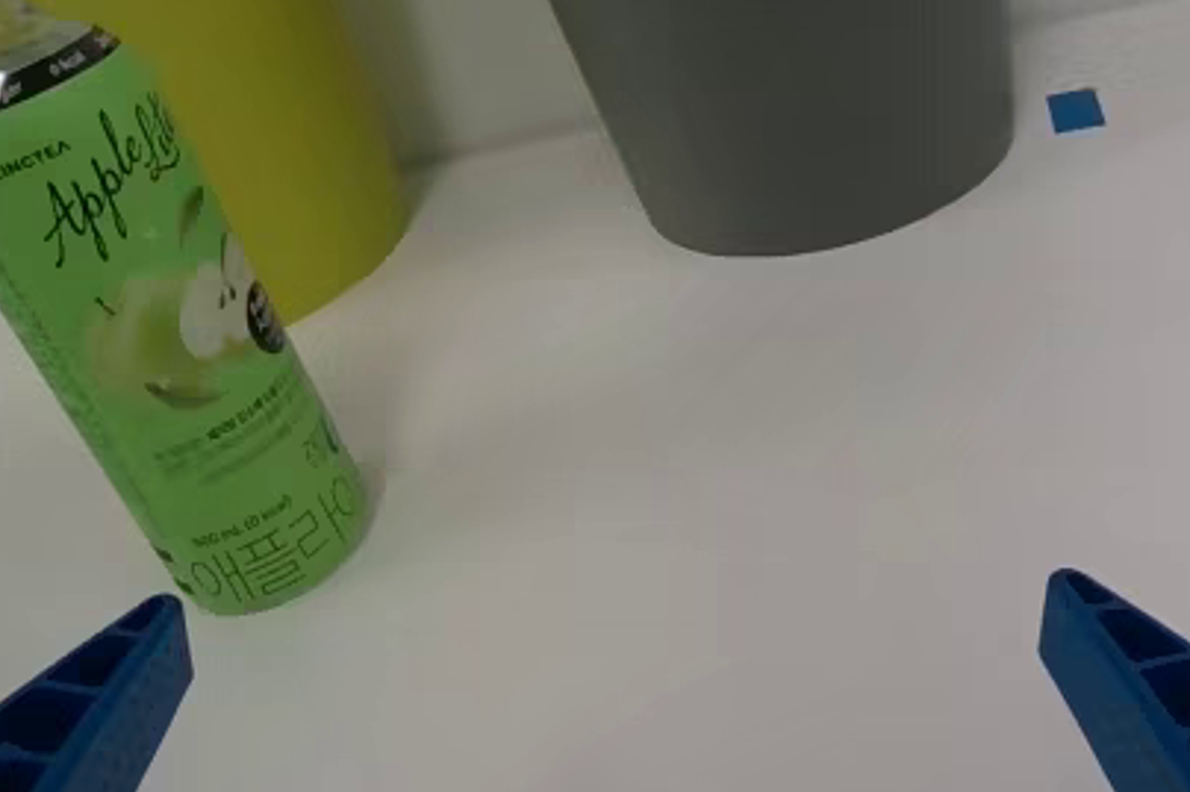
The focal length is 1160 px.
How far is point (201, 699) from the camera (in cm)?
31.6
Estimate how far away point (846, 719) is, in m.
0.25
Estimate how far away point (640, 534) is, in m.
0.32
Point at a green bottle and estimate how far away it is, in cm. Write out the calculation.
Pixel: (63, 178)
Edge pixels: (6, 316), (207, 192)
Size in pixels = √((207 - 6)² + (316 - 192)²) = 236 px
Real size ≈ 5.9 cm
Depth = focal length × real size / size in pixels = 1160 × 5.9 / 236 = 29.0 cm
